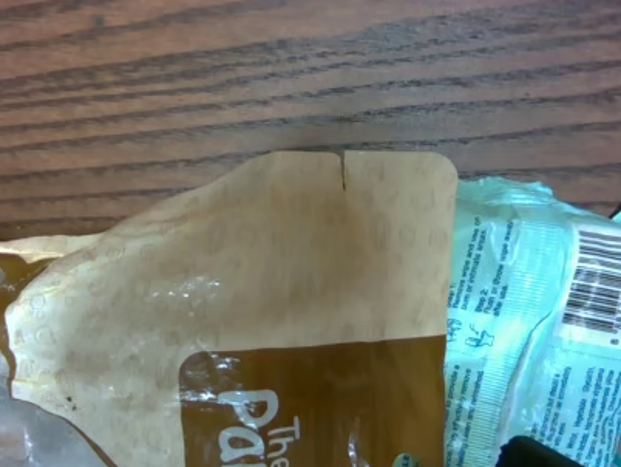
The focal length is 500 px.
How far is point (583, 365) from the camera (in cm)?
12.2
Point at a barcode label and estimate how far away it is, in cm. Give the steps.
Pixel: (607, 246)
Opposite edges: (592, 342), (610, 229)
Span in pixels = sqrt((610 - 592)^2 + (342 - 229)^2) = 114 px
Actual span ≈ 2.8 cm
Depth = focal length * actual span / span in pixels = 500 * 2.8 / 114 = 12.3 cm
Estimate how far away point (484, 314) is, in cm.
12.6
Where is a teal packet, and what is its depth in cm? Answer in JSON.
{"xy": [559, 268], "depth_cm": 12.1}
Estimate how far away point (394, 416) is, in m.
0.120
